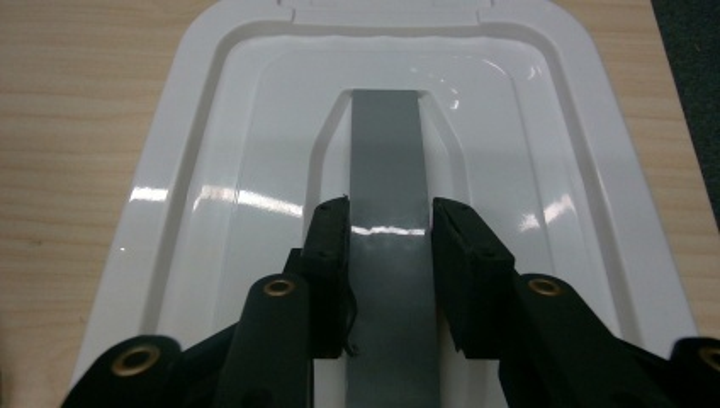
- Work out how far the point at (x=459, y=107) is from the point at (x=318, y=298). Report lengths in cm. Format: JSON
- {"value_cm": 11.3}
- Find the distance between the point at (x=459, y=107) and the camera. Report lengths in cm. Format: JSON
- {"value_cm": 15.7}
- How much further from the lens than the point at (x=184, y=340) is the point at (x=420, y=28)? Report lengths in cm. Format: JSON
- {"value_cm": 4.3}
- Range to the point at (x=182, y=283)? Report lengths in cm. Format: JSON
- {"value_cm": 13.2}
- Give me the depth of the point at (x=180, y=26). Report lengths in cm. Format: JSON
- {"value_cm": 18.0}
- Which is farther out, the point at (x=253, y=94) or the point at (x=318, y=298)? Format: JSON
- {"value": "point at (x=253, y=94)"}
